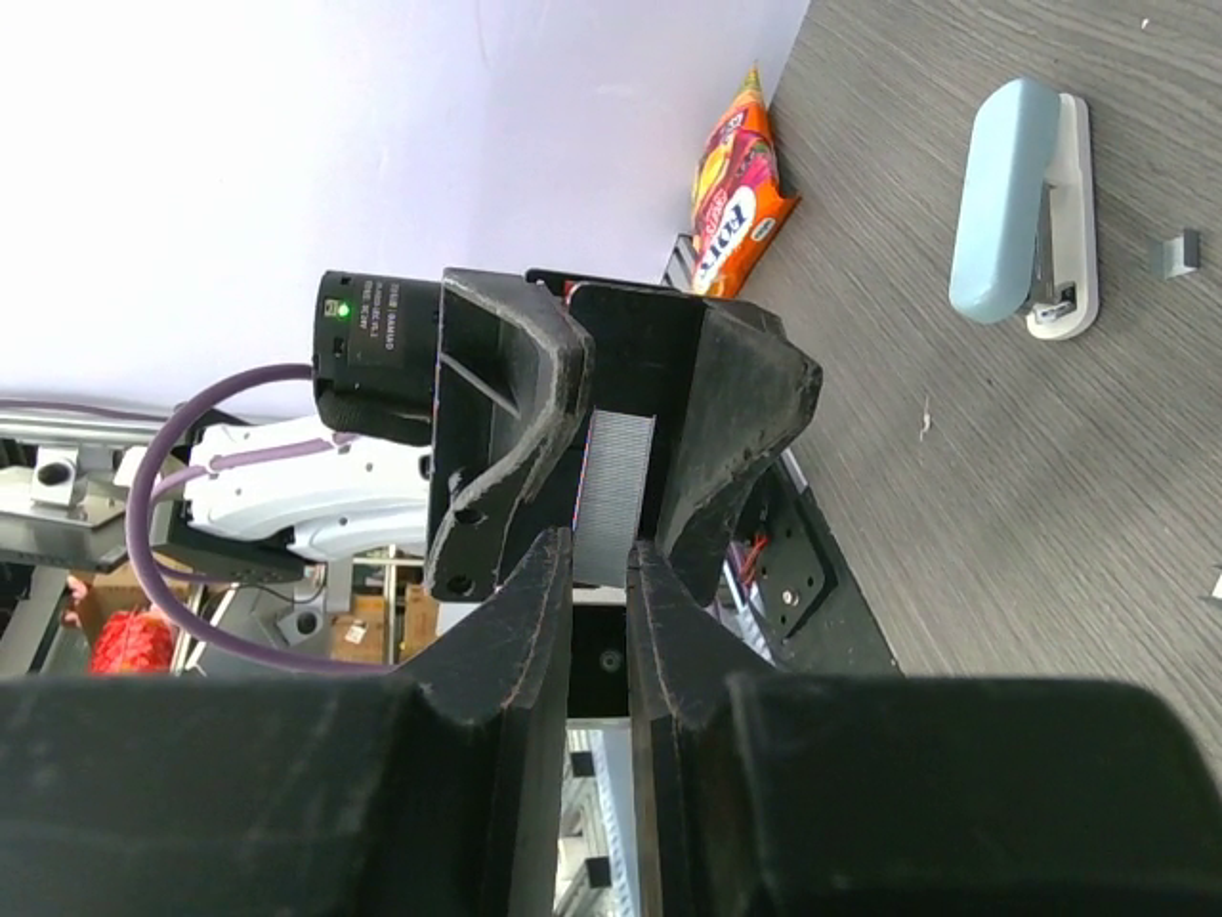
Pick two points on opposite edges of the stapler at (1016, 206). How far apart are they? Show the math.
Actual size ≈ 5.2 cm
Edges: (962, 199), (1093, 216)
Apparent size = √((1093 - 962)² + (216 - 199)²) = 132 px
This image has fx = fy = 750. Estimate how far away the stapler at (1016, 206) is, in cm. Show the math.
Depth = focal length · actual size / apparent size = 750 · 5.2 / 132 = 29.5 cm
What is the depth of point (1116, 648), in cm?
28.3
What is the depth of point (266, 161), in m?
0.613
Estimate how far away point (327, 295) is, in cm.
28.3
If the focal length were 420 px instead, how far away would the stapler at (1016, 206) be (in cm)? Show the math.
Depth = focal length · actual size / apparent size = 420 · 5.2 / 132 = 16.5 cm
